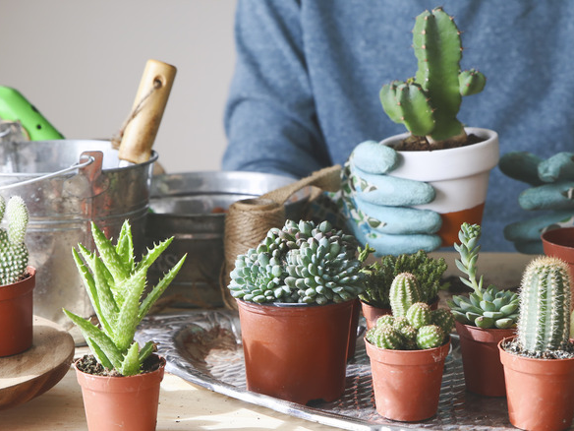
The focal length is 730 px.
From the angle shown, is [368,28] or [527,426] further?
[368,28]

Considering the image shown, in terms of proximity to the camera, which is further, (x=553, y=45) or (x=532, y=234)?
(x=553, y=45)

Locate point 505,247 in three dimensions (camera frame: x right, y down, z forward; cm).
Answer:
(47, 7, 159)

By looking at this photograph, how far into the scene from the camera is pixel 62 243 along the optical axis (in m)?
0.83

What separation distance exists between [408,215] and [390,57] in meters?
0.76

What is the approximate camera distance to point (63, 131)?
2.40 metres

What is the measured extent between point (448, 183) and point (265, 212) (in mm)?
218

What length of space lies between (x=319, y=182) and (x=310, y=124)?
679mm

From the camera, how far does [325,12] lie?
5.19 feet

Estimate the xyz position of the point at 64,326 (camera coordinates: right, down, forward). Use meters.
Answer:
(-0.26, 0.13, 0.85)

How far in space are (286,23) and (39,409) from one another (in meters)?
1.18

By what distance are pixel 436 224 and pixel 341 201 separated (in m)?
0.22

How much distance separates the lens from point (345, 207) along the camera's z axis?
103 centimetres

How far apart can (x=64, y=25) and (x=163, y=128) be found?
453mm

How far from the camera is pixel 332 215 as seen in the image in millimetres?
1096

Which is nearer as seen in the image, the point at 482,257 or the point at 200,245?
the point at 200,245

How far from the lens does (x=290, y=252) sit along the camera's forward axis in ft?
2.14

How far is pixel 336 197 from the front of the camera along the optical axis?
1.10m

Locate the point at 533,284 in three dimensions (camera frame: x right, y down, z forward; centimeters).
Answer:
(20, 5, 58)

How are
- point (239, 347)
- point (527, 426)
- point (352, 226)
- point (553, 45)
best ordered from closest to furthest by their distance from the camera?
point (527, 426), point (239, 347), point (352, 226), point (553, 45)

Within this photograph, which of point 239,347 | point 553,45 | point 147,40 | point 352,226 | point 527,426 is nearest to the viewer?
point 527,426

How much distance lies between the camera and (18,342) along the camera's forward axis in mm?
685

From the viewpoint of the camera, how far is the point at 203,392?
0.71 meters
